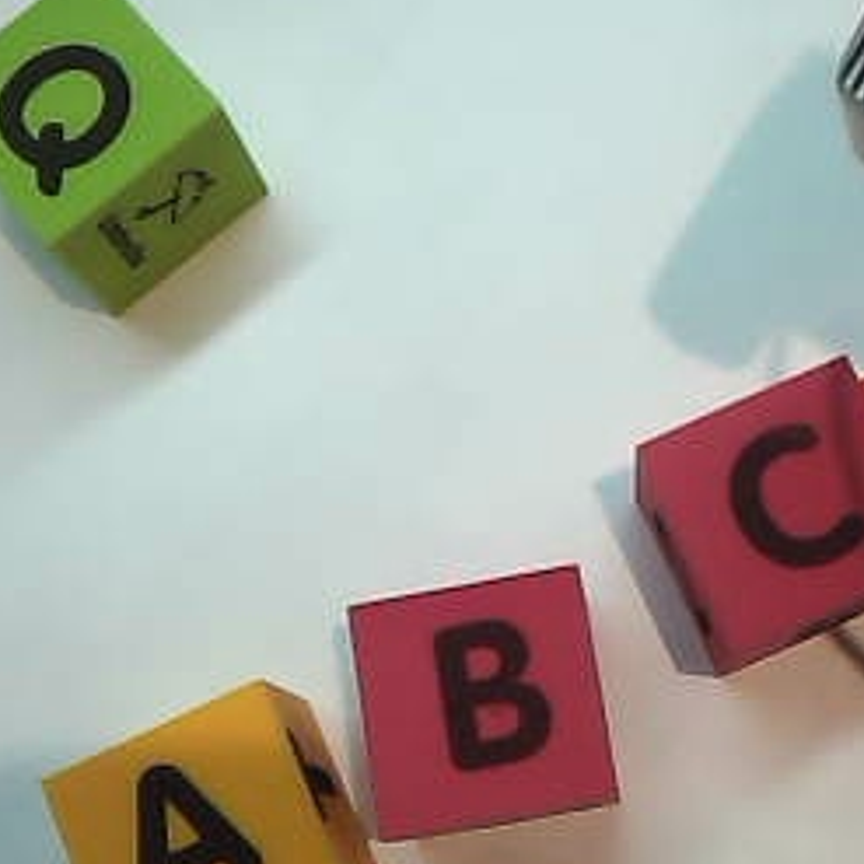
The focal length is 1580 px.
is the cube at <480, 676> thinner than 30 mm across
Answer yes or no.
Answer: No.
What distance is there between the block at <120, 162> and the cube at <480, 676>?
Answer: 145 mm.
